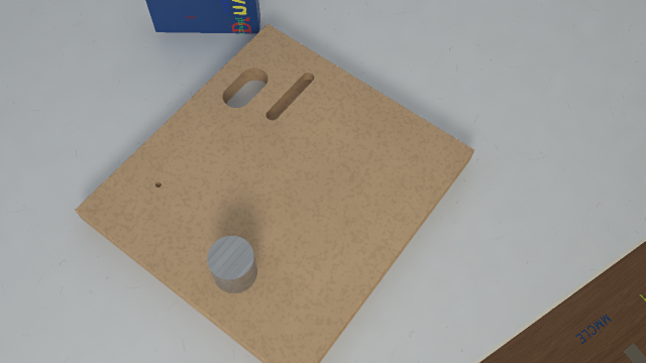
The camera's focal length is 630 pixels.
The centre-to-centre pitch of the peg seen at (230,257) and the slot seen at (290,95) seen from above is 147 millimetres.
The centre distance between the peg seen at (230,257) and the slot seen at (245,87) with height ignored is 151 millimetres.
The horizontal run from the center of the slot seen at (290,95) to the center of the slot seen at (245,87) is 36 millimetres.
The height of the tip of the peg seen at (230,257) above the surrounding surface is 29 millimetres.
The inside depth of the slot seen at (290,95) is 10 millimetres.
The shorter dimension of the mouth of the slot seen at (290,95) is 10 millimetres.
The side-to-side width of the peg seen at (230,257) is 29 millimetres.
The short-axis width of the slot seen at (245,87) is 22 millimetres.
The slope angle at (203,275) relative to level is 0°.
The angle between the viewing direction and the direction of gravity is 27°.
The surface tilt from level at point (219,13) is 90°.
